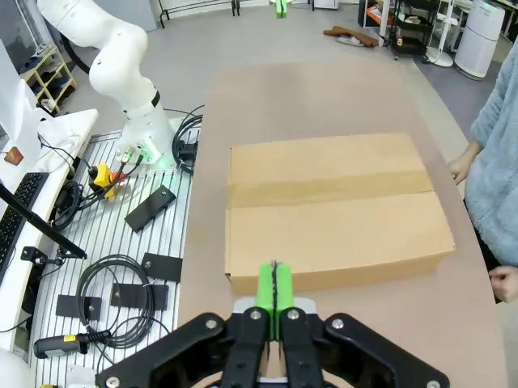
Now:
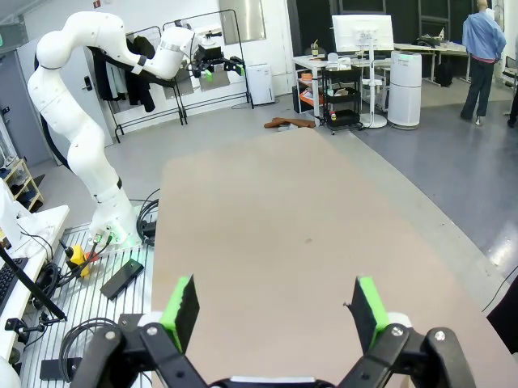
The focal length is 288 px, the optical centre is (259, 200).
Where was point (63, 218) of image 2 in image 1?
[90, 125]
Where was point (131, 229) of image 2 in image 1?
[166, 148]
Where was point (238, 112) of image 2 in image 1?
[296, 12]
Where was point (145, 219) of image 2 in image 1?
[182, 138]
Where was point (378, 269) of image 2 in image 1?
[433, 282]
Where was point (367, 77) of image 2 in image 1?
[444, 12]
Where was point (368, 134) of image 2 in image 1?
[431, 70]
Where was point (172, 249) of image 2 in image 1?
[212, 198]
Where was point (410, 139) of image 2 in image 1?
[473, 90]
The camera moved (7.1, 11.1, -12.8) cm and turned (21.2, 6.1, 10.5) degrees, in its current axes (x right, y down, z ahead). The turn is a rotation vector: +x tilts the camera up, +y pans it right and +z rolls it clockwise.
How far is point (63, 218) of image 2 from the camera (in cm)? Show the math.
Match in image 1: (90, 125)
Lens distortion: too large to triangulate
Depth ≈ 99.8 cm
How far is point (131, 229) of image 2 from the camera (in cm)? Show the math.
Match in image 1: (166, 148)
Lens distortion: too large to triangulate
Depth ≈ 92.6 cm
